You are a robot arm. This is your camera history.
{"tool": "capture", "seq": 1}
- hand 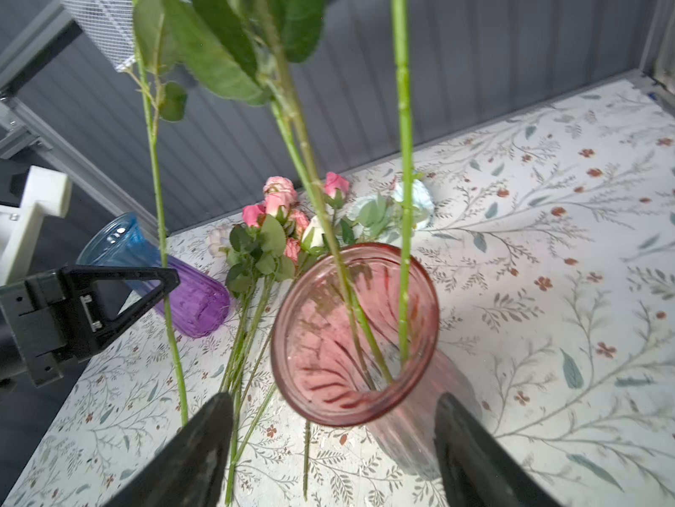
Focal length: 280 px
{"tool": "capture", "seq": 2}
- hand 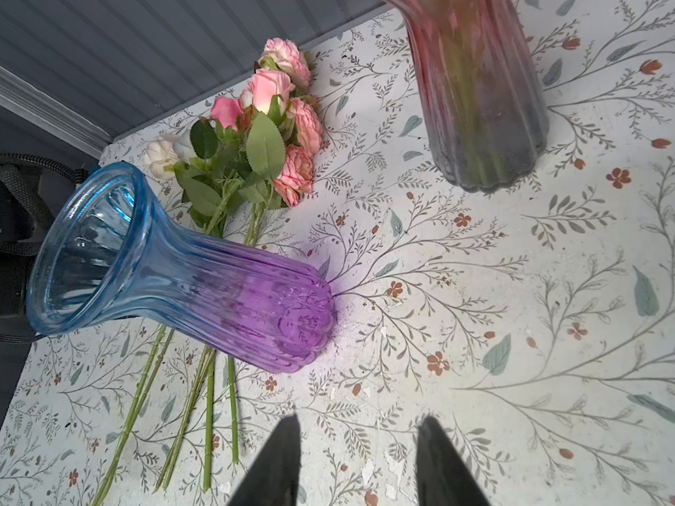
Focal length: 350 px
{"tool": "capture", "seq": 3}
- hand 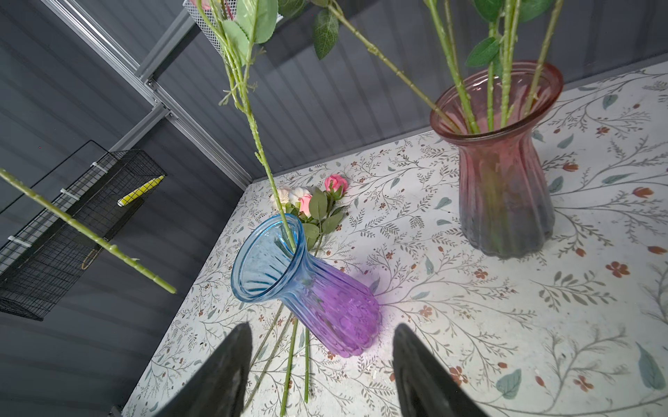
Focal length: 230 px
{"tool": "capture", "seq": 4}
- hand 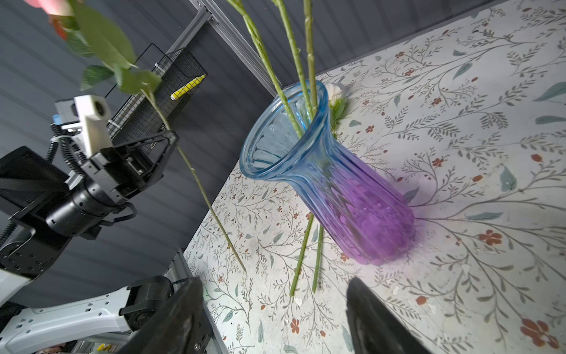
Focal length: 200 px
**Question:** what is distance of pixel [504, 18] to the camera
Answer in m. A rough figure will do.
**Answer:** roughly 0.34 meters

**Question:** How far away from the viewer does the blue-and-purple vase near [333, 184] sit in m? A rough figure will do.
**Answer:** roughly 0.19 meters

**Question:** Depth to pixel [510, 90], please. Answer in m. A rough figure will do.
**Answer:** roughly 0.28 meters

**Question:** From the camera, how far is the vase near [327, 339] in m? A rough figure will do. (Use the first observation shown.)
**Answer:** roughly 0.19 meters

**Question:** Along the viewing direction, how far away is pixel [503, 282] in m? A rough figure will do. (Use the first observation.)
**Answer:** roughly 0.35 meters

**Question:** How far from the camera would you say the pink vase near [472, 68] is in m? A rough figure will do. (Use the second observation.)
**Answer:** roughly 0.21 meters

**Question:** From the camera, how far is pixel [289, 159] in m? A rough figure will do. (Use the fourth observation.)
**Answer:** roughly 0.15 meters

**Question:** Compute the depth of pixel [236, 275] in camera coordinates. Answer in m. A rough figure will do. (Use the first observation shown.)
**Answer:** roughly 0.51 meters

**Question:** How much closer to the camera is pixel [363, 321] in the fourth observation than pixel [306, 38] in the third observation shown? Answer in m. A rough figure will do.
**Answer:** 0.44 meters

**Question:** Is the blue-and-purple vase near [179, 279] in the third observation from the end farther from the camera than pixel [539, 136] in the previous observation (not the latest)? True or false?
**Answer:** false

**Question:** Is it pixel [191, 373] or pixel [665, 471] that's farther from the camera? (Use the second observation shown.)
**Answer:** pixel [191, 373]

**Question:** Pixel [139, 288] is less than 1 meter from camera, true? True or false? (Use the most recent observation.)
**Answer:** true

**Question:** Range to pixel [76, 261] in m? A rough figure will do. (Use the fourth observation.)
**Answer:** roughly 0.58 meters

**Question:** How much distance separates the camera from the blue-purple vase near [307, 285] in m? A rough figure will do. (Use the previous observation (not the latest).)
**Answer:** roughly 0.26 meters

